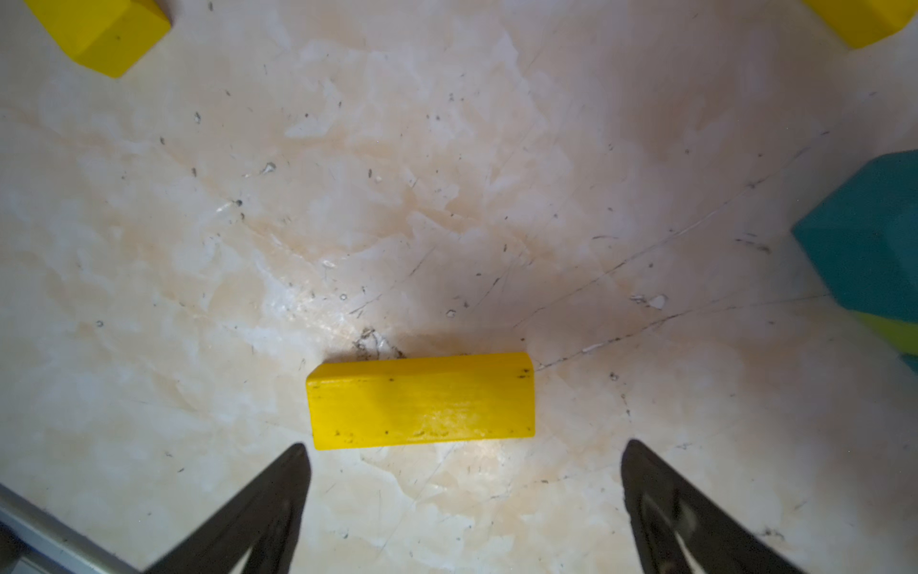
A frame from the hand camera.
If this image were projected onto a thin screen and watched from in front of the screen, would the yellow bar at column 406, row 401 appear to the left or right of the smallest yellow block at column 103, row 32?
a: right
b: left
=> a
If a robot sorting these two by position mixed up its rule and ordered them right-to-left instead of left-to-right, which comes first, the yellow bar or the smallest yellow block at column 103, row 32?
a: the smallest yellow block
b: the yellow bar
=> b
